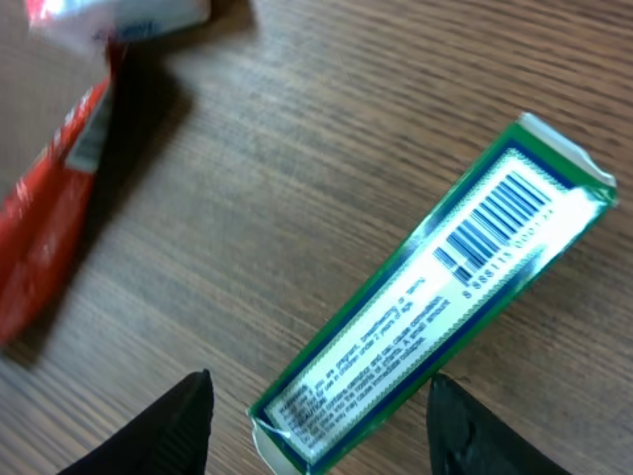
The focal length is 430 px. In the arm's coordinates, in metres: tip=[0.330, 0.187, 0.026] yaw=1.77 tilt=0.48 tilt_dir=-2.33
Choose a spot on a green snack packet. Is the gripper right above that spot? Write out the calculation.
Green snack packet: at (532, 195)
Where the gripper would land: (324, 385)
Error right in the image ≈ 0.042 m
Error up in the image ≈ 0.042 m
Image right, in the arm's axes = (cos(yaw), sin(yaw)) = (cos(1.77), sin(1.77)) = (-0.198, 0.980)
Image up, in the arm's axes = (-sin(yaw), cos(yaw)) = (-0.980, -0.198)
Move = error right × image right + error up × image up = 0.042 × (-0.198, 0.980) + 0.042 × (-0.980, -0.198) = (-0.049, 0.033) m
Goal = tip + move = (0.330, 0.187) + (-0.049, 0.033) = (0.281, 0.220) m
Length of the move = √((-0.049)² + 0.033²) = 0.059 m
Lined up (within 0.02 m)? 0.059 ≥ 0.02, so no
